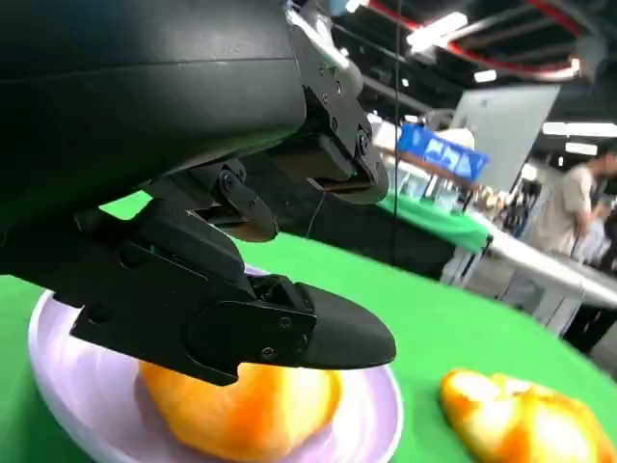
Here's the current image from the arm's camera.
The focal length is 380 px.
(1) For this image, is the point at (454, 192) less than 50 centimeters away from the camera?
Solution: no
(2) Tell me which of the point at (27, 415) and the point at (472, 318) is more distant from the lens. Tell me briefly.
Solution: I'd go with the point at (472, 318).
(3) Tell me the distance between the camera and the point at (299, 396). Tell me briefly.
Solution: I'd say 16.1 centimeters.
